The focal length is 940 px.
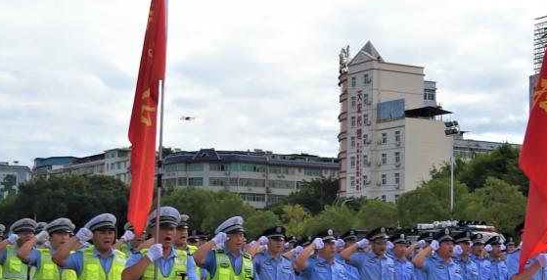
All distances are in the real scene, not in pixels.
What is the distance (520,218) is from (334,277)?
101ft

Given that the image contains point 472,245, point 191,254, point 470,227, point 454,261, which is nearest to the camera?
point 191,254

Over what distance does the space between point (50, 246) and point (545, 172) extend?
19.0ft

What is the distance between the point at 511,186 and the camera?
42174 mm

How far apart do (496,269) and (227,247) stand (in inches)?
286

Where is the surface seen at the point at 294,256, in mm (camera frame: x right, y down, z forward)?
(272, 1534, 12472)

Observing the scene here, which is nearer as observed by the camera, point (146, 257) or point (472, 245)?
point (146, 257)

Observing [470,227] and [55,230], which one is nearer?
[55,230]

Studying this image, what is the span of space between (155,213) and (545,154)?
3.99m

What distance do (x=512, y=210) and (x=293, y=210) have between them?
39.9 meters

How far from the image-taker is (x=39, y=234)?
36.0 feet

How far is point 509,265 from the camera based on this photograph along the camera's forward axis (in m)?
10.7

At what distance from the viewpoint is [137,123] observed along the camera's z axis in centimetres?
825

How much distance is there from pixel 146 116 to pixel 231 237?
1959 millimetres

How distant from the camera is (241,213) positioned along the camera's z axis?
79587 millimetres

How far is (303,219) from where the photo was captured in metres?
78.4

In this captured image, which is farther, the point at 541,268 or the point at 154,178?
the point at 541,268

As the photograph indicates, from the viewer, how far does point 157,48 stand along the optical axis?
8.25 meters

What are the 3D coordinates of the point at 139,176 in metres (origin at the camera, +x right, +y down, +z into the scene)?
(-1.13, 0.31, 8.02)

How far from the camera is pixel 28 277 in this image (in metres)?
11.2

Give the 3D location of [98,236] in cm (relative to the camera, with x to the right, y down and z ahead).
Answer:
(-167, 92, 909)

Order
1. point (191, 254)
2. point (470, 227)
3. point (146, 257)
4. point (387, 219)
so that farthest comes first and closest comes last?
point (387, 219)
point (470, 227)
point (191, 254)
point (146, 257)

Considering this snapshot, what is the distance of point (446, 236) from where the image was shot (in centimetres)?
1183
